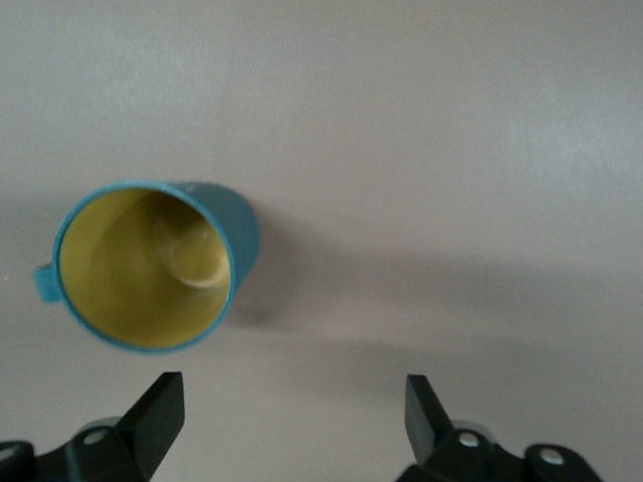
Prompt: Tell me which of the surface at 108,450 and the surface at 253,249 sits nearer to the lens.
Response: The surface at 108,450.

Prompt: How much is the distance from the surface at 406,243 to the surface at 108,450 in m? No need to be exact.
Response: 0.21 meters.

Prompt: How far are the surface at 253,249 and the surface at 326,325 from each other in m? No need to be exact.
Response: 0.08 meters.

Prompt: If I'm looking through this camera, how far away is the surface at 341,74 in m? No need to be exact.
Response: 0.25 meters.

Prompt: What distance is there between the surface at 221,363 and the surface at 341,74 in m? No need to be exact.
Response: 0.22 meters.

